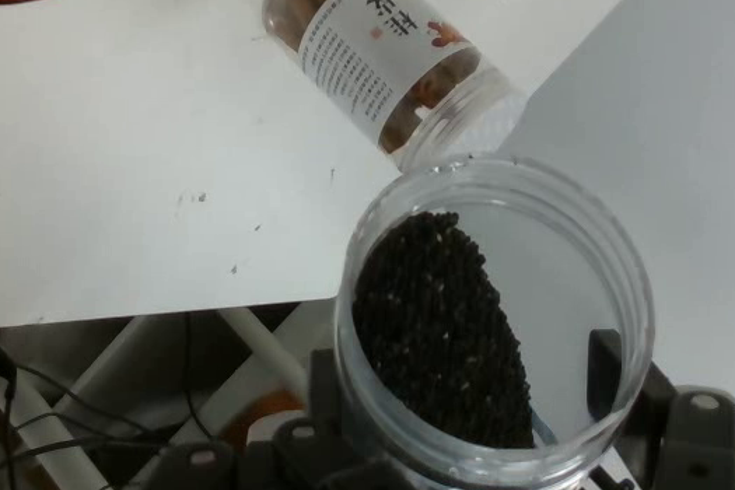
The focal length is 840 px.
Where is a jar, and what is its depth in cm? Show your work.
Position in the image: (416, 86)
Opposite edges: (340, 107), (433, 10)
Span in the image = sqrt((433 - 340)^2 + (107 - 10)^2) = 134 px
Real span ≈ 5.9 cm
Depth = focal length * real span / span in the image = 840 * 5.9 / 134 = 37.0 cm
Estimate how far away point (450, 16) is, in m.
0.56
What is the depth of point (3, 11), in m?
0.30
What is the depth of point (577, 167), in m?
1.06
